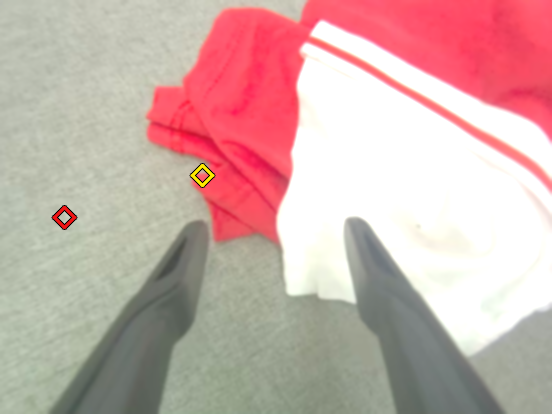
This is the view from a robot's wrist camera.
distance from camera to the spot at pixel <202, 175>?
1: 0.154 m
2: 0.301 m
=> 1
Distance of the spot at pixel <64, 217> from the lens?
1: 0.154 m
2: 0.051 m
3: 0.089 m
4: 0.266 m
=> 1
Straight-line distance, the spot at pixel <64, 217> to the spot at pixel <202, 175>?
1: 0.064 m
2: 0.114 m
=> 1
